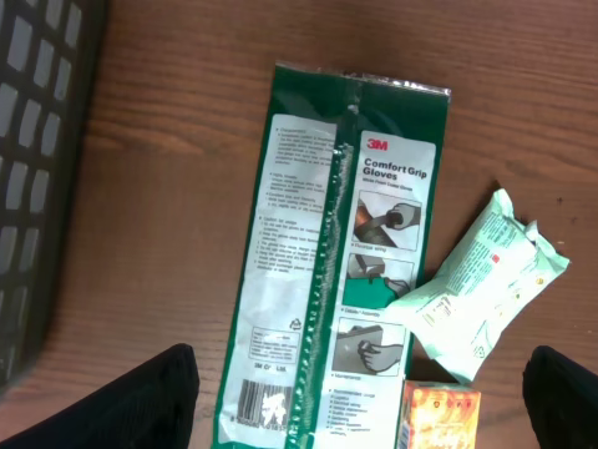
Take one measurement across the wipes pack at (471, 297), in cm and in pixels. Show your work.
Actual span: about 12.4 cm
Edge pixels: (424, 348), (537, 229)
Apparent span = sqrt((537 - 424)^2 + (348 - 229)^2) = 164 px
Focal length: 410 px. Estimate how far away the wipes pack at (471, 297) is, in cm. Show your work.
Depth = focal length * actual span / apparent span = 410 * 12.4 / 164 = 31.0 cm
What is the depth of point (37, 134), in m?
0.244
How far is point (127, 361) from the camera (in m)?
0.287
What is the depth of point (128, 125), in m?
0.299
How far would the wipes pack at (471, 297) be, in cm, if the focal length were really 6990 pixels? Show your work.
Depth = focal length * actual span / apparent span = 6990 * 12.4 / 164 = 528.5 cm
